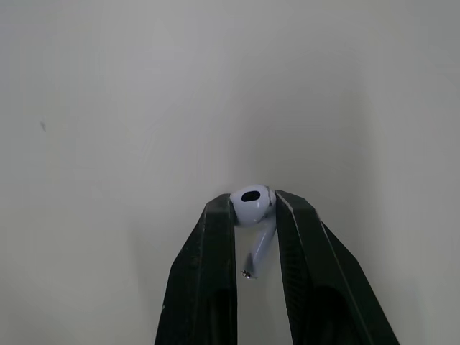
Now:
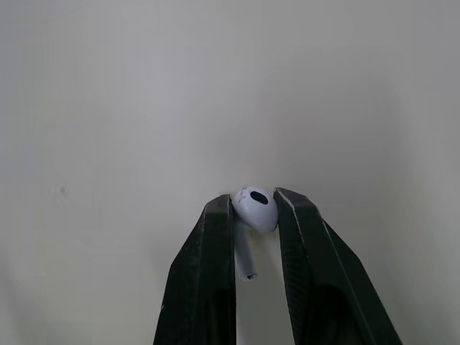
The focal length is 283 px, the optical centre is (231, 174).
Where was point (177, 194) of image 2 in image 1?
[189, 126]
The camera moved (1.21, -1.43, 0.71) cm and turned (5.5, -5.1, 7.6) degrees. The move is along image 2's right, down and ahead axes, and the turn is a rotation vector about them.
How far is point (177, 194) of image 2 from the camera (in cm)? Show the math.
Same point in image 1: (189, 126)
Lens distortion: small
Without the rotation = (189, 126) rotated by (-5.5, 5.1, -7.6) degrees = (211, 158)
Parallax in y = 158 - 194 = -36 px
Pixels from centre = 158 - 174 = -16 px
Depth = (focal length · move down - pixels from centre · move ahead) / parallax = (283 · (-1.43) - (-16) · 0.71) / (-36) = (-404.69 - (-11.36)) / (-36) = -393.33 / (-36) = 10.9 cm
